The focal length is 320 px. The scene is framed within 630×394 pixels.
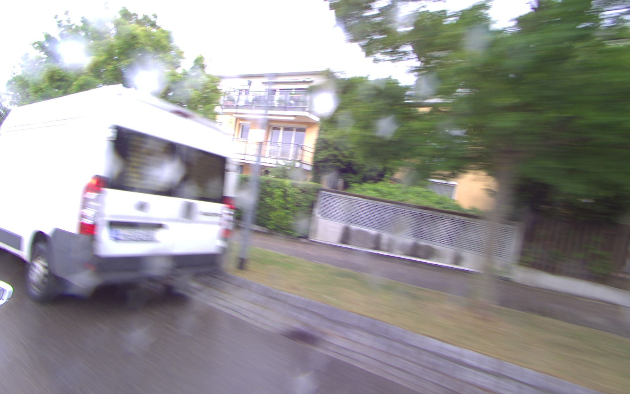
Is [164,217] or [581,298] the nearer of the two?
[164,217]

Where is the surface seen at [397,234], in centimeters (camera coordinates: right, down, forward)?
(248, 83, 983)

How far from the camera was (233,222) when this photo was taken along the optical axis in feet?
16.0

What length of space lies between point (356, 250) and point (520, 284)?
14.9ft

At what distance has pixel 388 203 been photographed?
10.1m

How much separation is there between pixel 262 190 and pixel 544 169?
31.3 ft

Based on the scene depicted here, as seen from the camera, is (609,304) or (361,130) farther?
(609,304)

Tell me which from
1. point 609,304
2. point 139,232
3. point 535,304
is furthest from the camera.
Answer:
point 609,304

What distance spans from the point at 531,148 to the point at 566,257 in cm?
613

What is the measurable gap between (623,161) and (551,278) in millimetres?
5022

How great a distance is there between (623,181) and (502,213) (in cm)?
119

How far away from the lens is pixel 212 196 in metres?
4.52

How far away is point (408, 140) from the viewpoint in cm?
515

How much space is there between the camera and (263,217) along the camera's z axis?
40.0 feet

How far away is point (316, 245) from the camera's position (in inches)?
439

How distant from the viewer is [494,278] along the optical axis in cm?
416

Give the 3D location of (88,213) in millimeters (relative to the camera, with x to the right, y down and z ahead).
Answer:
(-2367, 81, 3359)

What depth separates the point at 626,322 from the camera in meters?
5.77

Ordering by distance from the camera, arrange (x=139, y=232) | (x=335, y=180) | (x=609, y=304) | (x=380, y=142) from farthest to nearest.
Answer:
1. (x=335, y=180)
2. (x=609, y=304)
3. (x=380, y=142)
4. (x=139, y=232)

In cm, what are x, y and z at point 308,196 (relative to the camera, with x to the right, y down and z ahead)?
(-27, -32, 1122)

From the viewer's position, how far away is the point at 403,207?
32.1 feet

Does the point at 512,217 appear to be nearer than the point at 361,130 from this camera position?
No

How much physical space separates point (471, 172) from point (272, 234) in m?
9.29
